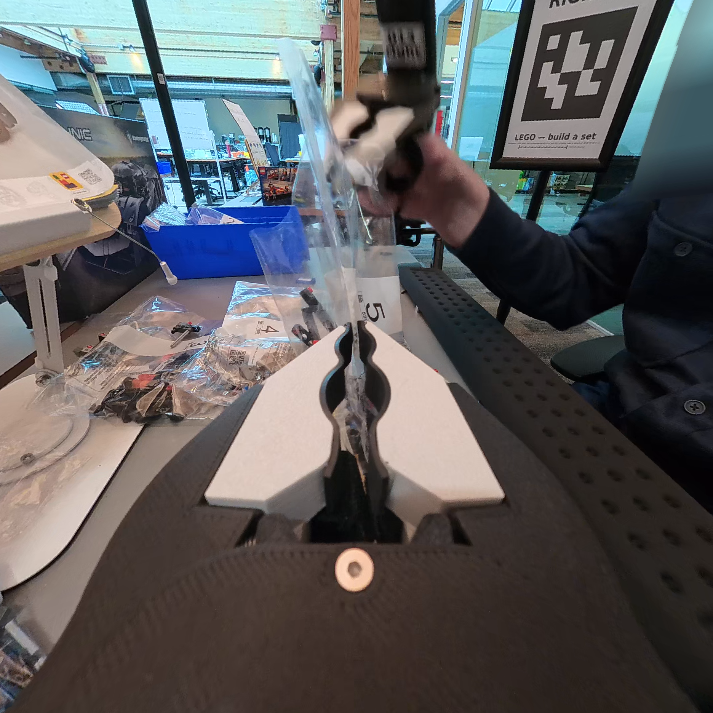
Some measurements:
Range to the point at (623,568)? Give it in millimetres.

176

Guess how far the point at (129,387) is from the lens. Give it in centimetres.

30.5

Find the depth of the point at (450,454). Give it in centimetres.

7.2

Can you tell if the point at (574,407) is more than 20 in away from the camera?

No.

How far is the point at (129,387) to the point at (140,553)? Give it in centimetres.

31.2

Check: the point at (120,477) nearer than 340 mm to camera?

Yes.

